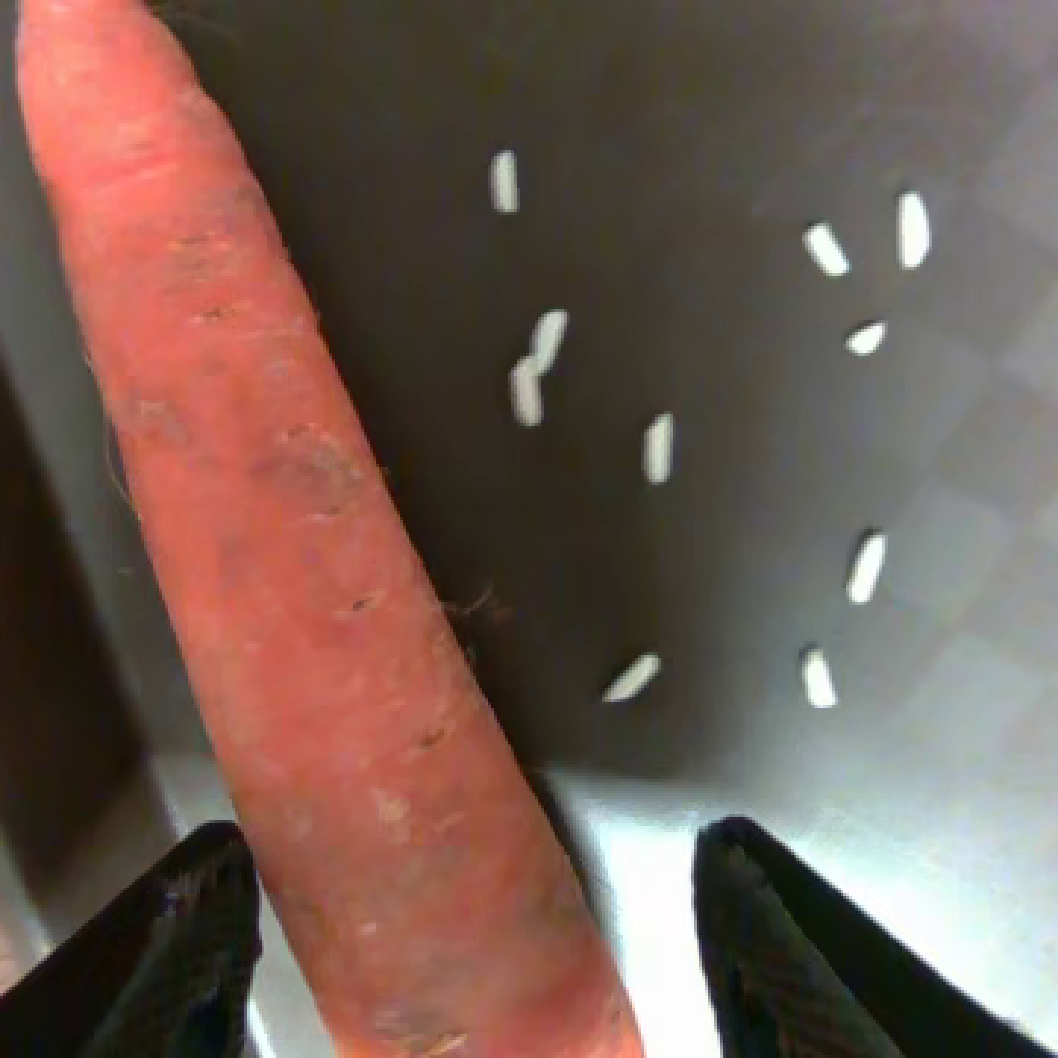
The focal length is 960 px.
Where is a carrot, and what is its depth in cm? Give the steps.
Pixel: (407, 853)
Edges: (167, 598), (388, 503)
Apparent span = sqrt((388 - 167)**2 + (598 - 503)**2) = 241 px
True span ~ 2.2 cm
Distance from the camera = focal length * true span / apparent span = 960 * 2.2 / 241 = 8.8 cm
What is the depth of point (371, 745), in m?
0.083
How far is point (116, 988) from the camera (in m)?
0.062
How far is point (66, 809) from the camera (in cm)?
11.1
